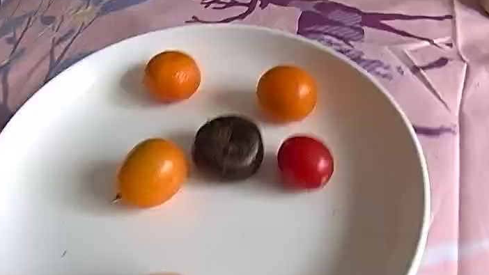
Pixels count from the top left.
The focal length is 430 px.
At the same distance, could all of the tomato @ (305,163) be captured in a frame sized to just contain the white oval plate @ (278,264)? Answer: yes
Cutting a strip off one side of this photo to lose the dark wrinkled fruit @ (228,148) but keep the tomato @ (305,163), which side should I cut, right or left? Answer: left
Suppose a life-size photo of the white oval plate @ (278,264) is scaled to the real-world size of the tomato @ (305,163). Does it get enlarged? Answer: no
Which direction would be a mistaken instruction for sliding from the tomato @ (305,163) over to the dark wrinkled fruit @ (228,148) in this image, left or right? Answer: right
